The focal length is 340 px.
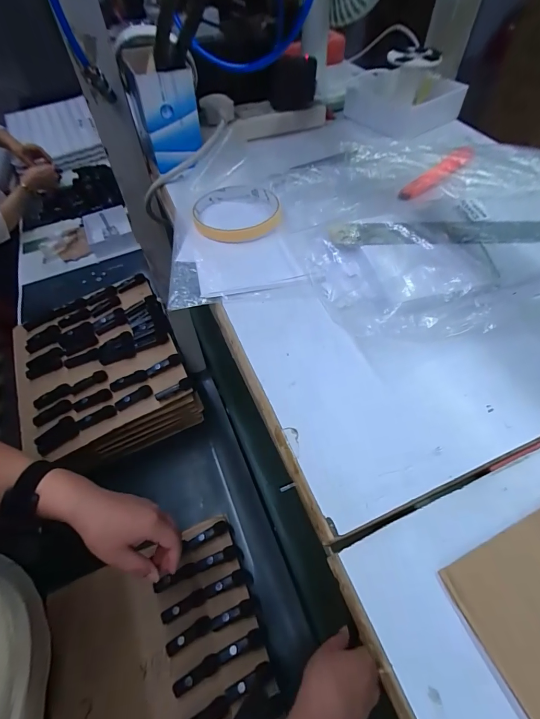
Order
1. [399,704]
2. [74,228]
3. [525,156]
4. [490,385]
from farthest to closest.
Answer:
[74,228] > [525,156] > [490,385] > [399,704]

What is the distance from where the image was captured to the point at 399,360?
22.5 cm

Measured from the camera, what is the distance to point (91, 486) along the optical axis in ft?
1.314

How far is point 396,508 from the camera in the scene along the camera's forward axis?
0.583ft

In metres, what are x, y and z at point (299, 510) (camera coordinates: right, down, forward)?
(0.051, 0.258, 0.585)

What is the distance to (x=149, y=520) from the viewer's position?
39.2 cm

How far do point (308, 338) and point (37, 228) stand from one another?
1.240m

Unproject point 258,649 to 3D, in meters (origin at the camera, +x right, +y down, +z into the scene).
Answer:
(-0.016, 0.403, 0.475)

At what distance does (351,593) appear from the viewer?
162 mm

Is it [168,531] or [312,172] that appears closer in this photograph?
[312,172]

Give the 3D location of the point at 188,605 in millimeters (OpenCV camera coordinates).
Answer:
(-119, 361, 500)

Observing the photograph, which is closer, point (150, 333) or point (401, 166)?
point (401, 166)

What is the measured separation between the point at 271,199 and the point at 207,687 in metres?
0.609

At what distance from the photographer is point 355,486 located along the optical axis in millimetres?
185

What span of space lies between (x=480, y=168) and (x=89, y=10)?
49.6 centimetres

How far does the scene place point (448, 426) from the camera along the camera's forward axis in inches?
7.99

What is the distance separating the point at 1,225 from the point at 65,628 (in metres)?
1.061

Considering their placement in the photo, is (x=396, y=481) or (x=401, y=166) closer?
(x=396, y=481)

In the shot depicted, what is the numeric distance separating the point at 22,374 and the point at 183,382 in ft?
1.059

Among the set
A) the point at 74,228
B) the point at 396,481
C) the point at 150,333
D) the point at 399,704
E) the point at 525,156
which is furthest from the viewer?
the point at 74,228

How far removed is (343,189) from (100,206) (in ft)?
3.374

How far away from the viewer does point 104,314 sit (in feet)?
2.310

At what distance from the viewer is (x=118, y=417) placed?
586mm
